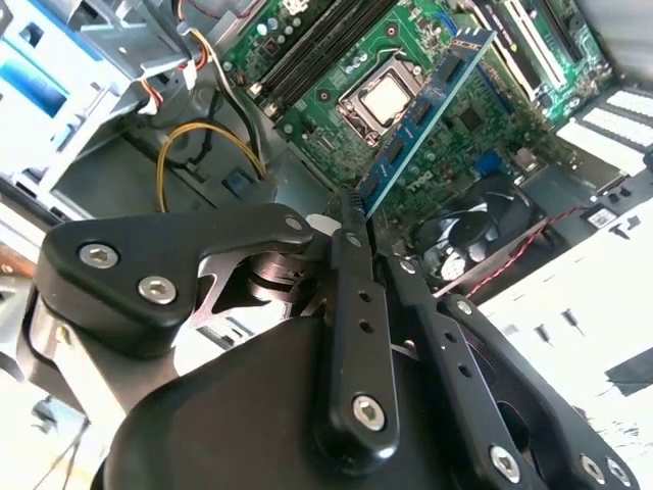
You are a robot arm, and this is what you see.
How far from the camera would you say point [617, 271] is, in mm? 458 mm
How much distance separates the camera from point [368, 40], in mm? 329 mm
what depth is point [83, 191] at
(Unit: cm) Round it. 28 cm
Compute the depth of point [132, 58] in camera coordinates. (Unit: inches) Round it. 9 in
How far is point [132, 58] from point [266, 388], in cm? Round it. 22 cm
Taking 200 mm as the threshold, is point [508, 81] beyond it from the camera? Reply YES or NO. YES
